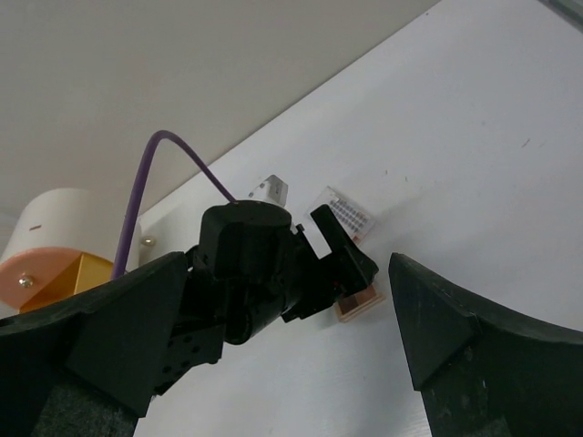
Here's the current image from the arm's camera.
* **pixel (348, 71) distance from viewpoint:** 700 mm.
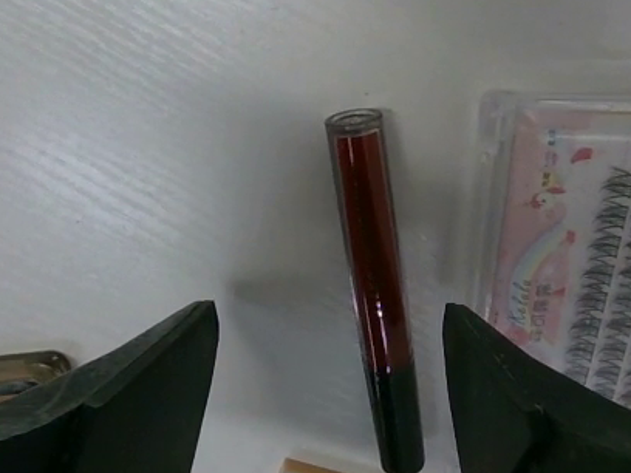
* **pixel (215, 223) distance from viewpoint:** 150 mm.
